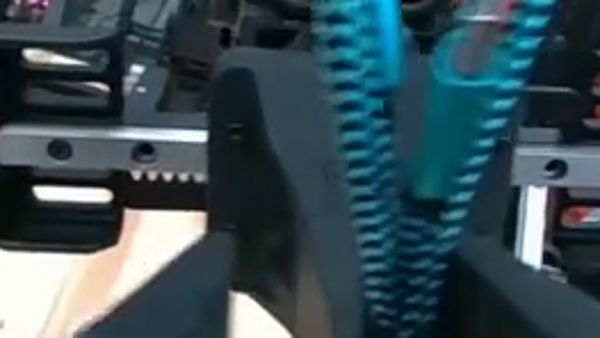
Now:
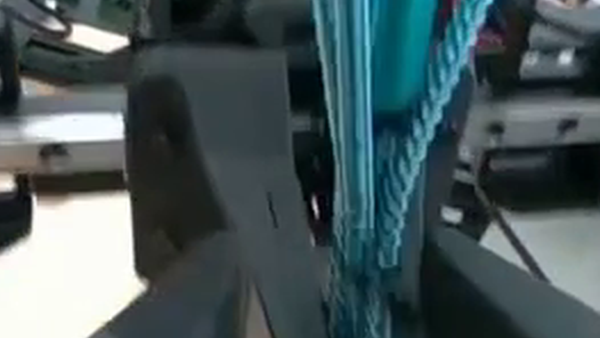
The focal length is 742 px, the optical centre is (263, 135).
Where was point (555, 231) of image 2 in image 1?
out of view
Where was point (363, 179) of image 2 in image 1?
moved
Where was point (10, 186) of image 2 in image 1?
moved
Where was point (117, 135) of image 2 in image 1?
moved
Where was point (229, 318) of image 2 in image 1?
on the gripper
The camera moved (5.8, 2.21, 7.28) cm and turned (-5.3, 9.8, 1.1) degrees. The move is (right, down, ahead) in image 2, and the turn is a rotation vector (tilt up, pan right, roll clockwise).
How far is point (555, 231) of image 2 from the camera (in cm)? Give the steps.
Same point in image 1: out of view, so can't triangulate
Depth: about 332.0 cm
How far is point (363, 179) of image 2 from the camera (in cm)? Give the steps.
Same point in image 1: it moved, so can't triangulate
Depth: about 10.4 cm
